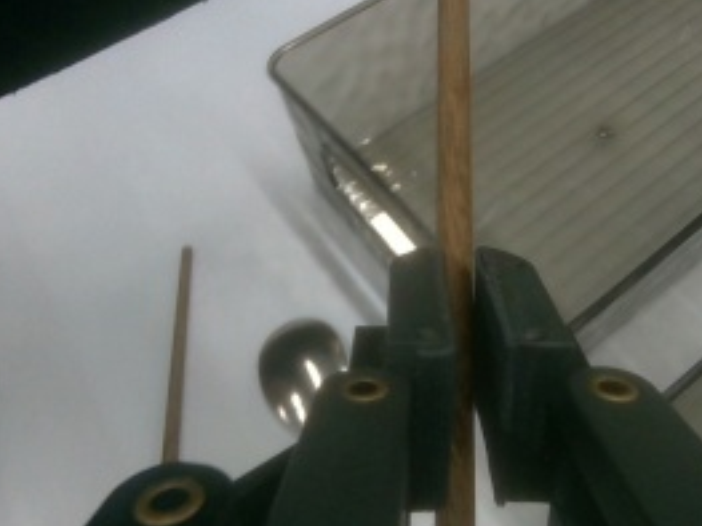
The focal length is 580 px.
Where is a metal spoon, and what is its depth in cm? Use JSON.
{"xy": [300, 353], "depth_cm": 24.6}
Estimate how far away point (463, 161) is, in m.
0.093
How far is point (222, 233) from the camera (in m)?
0.279
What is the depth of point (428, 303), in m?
0.080
